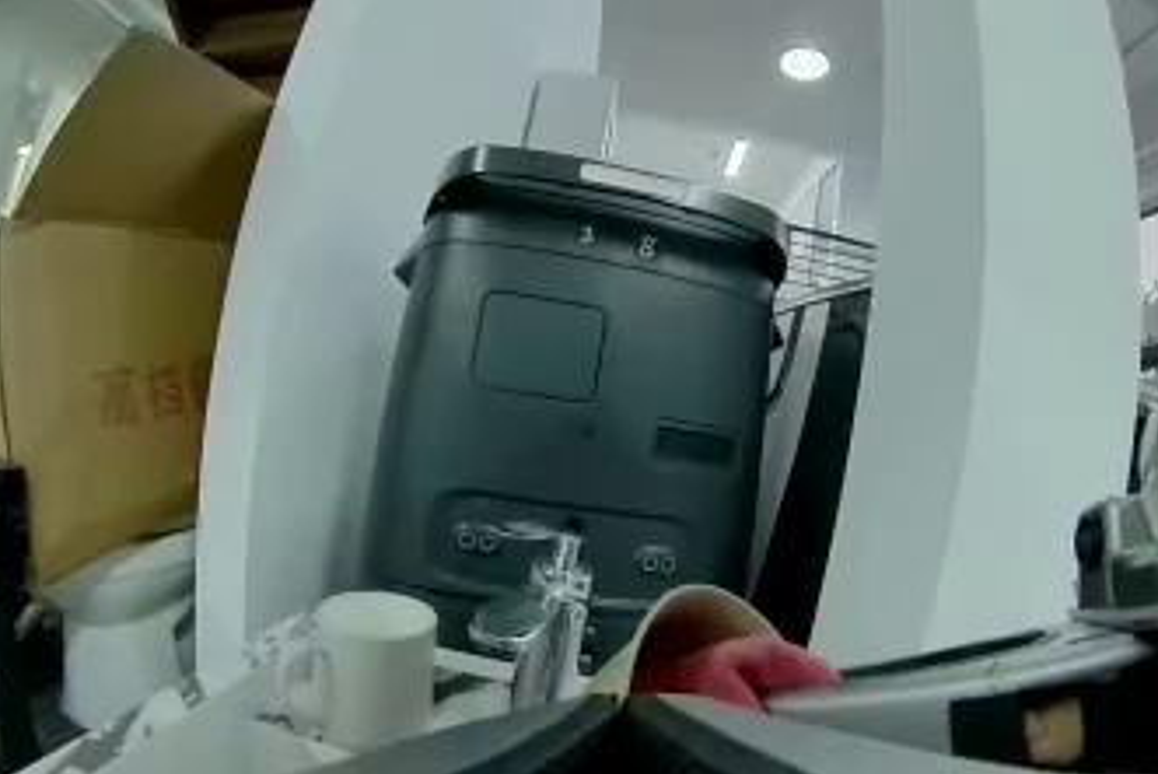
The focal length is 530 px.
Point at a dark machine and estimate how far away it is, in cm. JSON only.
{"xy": [582, 390], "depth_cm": 66.0}
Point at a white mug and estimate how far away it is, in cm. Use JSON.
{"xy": [358, 674], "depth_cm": 31.1}
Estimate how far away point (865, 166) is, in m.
3.860
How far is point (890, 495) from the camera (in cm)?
52.3
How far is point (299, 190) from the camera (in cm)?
62.9
